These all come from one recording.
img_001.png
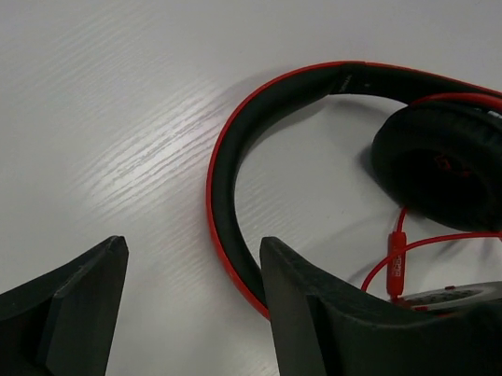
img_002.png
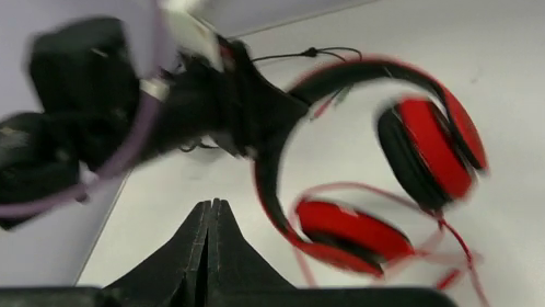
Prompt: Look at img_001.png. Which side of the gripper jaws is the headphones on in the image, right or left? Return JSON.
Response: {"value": "right"}

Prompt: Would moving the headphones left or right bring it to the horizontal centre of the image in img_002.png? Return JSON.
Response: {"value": "left"}

